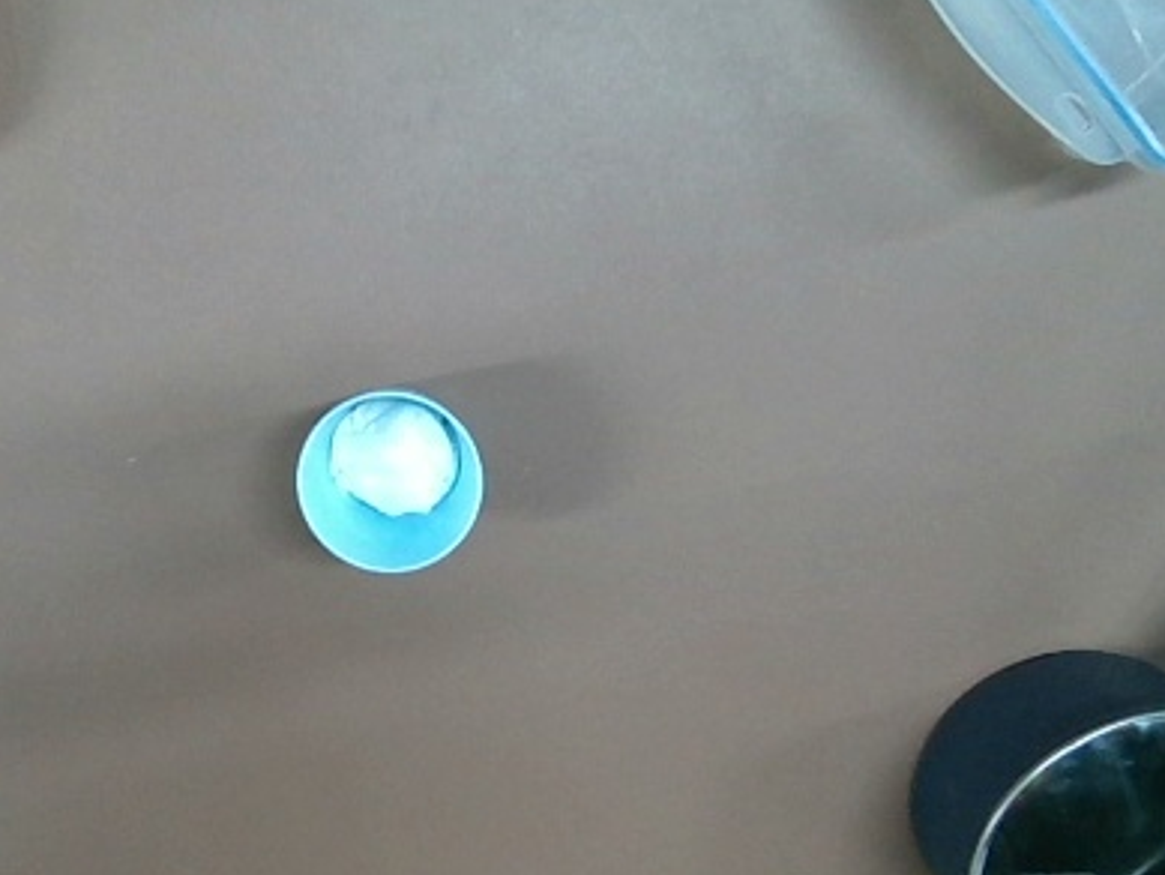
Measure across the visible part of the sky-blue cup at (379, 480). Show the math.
Actual size ~ 8.6 cm
Edge pixels: (297, 480), (483, 480)
Size in pixels = 483 - 297 = 186 px
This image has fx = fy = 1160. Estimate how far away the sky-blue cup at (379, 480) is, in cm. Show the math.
Depth = focal length * actual size / size in pixels = 1160 * 8.6 / 186 = 53.6 cm
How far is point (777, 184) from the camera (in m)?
0.52
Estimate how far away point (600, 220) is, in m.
0.53
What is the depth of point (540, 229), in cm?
52.8
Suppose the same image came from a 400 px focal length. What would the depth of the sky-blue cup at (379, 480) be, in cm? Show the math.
Depth = focal length * actual size / size in pixels = 400 * 8.6 / 186 = 18.5 cm
